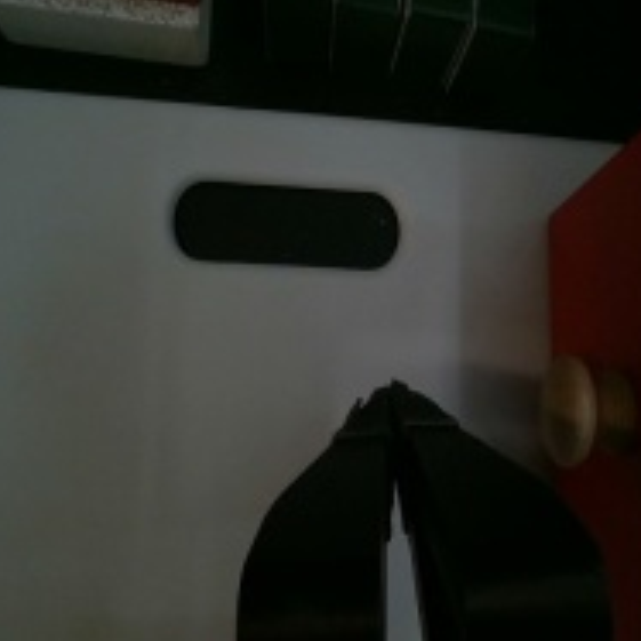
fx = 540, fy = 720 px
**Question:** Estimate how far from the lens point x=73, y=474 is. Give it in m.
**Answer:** 0.190

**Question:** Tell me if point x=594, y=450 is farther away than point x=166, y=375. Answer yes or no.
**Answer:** No.

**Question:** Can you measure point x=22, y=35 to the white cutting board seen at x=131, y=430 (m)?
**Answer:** 0.113

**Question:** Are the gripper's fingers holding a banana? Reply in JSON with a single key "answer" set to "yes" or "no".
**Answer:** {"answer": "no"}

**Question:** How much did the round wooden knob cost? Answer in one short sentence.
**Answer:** The photo can't show what the wooden knob cost.

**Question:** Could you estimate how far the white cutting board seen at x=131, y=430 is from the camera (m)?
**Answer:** 0.192

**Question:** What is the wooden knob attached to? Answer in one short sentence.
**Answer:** The wooden knob is on the side of a red object.

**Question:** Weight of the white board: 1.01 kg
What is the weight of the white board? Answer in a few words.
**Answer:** 1.01 kg

